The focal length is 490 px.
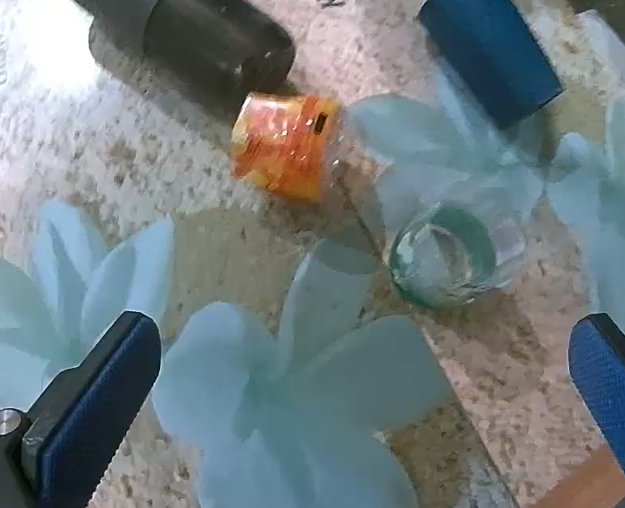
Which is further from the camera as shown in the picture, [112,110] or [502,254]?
[112,110]

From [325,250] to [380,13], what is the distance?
0.218 metres

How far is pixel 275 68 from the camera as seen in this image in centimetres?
29.8

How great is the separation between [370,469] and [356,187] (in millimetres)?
191

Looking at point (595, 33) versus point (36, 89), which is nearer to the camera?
point (36, 89)

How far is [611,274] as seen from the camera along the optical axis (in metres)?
0.350

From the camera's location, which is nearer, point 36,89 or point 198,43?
point 198,43

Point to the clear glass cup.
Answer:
(447, 255)

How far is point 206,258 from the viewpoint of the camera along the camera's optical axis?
31.3 centimetres

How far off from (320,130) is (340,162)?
74mm

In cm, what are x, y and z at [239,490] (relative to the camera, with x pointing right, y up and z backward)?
(-4.8, -14.7, -27.9)

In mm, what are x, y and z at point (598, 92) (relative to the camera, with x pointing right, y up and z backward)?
(277, 151, -401)

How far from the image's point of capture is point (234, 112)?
341 millimetres

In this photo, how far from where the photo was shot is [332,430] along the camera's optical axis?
11.65 inches

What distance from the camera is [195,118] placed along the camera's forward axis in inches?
13.21

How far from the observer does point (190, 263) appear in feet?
1.018

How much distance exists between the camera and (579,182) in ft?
1.208

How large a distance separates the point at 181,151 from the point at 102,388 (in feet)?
0.851
